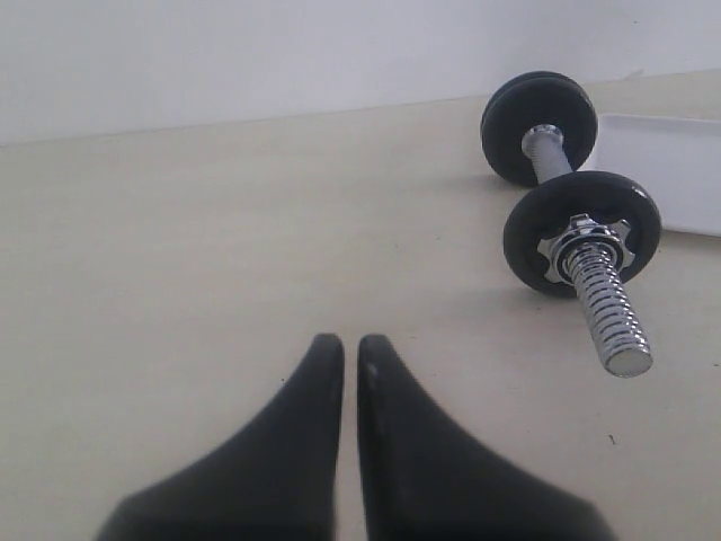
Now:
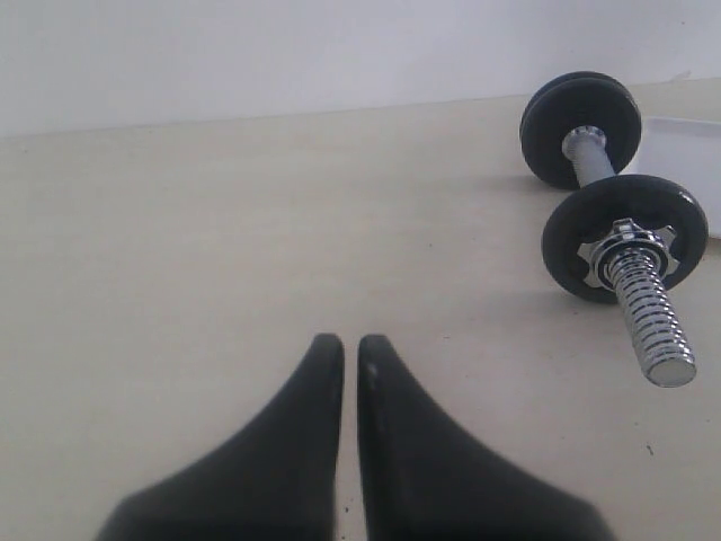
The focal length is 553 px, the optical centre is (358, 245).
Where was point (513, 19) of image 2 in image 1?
[471, 20]
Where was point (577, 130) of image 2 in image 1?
[535, 128]
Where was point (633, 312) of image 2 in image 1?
[591, 305]
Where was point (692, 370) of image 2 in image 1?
[648, 359]
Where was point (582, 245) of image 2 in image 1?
[542, 241]
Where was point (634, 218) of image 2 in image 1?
[590, 213]
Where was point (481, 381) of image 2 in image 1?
[448, 378]
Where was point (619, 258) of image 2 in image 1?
[576, 253]
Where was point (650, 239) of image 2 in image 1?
[606, 233]
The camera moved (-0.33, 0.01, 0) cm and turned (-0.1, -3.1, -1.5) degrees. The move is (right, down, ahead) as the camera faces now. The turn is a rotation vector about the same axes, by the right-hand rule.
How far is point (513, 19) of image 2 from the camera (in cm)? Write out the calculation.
Match in image 1: (471, 20)
Lens distortion: small
Corrected for the turn = (471, 20) rotated by (0.1, 3.1, 1.5) degrees = (509, 19)
Shift in x = 509 - 513 = -4 px, too small to triangulate
Depth by eye ≈ 60.8 cm
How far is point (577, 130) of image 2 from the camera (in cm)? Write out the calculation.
Match in image 1: (535, 128)
Lens distortion: small
Corrected for the turn = (535, 128) rotated by (0.1, 3.1, 1.5) degrees = (572, 130)
Shift in x = 572 - 577 = -5 px, too small to triangulate
Depth by eye ≈ 42.5 cm
